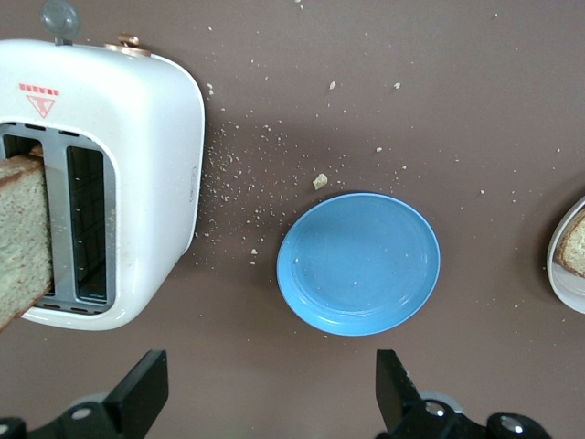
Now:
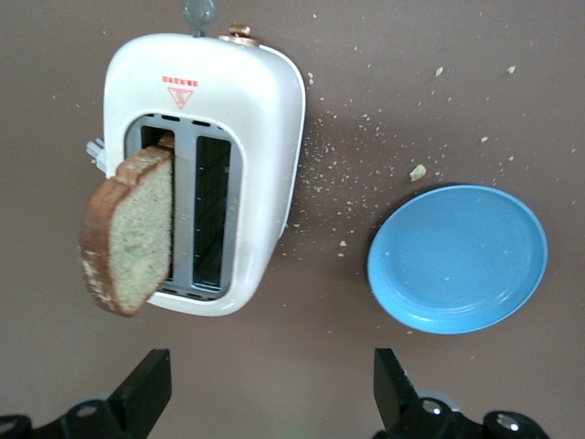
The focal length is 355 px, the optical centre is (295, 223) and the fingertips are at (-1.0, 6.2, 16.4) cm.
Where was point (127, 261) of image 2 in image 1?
out of view
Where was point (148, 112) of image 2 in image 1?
[8, 120]
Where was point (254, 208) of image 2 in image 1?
[132, 218]
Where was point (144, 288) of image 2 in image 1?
[12, 305]
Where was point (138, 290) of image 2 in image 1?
[2, 307]
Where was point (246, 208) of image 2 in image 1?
[123, 218]
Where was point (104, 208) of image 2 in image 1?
out of view
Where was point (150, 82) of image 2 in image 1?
[6, 90]
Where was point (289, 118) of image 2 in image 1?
[175, 128]
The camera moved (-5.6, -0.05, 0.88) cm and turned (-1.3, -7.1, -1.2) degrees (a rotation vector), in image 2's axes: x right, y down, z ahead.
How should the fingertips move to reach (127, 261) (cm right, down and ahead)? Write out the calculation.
In image 1: out of view, so can't triangulate
Depth by eye ~ 23.0 cm
Right of the camera = (x - centre x) * depth / focal length = (127 - 295) * 23.0 / 355 = -10.9 cm
Down from the camera = (y - centre y) * depth / focal length = (261 - 223) * 23.0 / 355 = 2.5 cm
Offset = (right, down, depth) - fingertips = (-10.9, 2.5, 23.0) - (-1.0, 6.2, 16.4) = (-9.9, -3.7, 6.6) cm
Between the fingers? no
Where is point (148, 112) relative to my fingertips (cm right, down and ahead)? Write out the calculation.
In image 1: (8, 120)
Lens distortion: small
With the camera's turn undone = (8, 120) rotated by (1.3, 7.1, 1.2) degrees = (75, 115)
Disparity in x = 75 - 148 = -73 px
Pixels from centre = 75 - 295 = -220 px
Depth = (focal length * move right - pixels from centre * move ahead) / disparity = (355 * (-5.6) - (-220) * 0.88) / (-73) = (-1988 - (-193.6)) / (-73) = -1794.4 / (-73) = 24.6 cm
Right of the camera = (x - centre x) * depth / focal length = (148 - 295) * 24.6 / 355 = -10.2 cm
Down from the camera = (y - centre y) * depth / focal length = (112 - 223) * 24.6 / 355 = -7.7 cm
Offset = (right, down, depth) - fingertips = (-10.2, -7.7, 24.6) - (-1.0, 6.2, 16.4) = (-9.2, -13.9, 8.2) cm
Between the fingers? no
